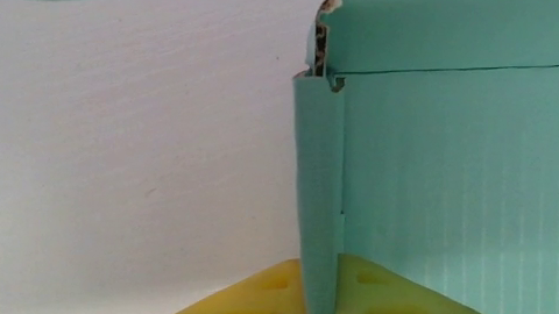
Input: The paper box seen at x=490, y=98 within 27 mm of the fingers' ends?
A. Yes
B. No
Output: B
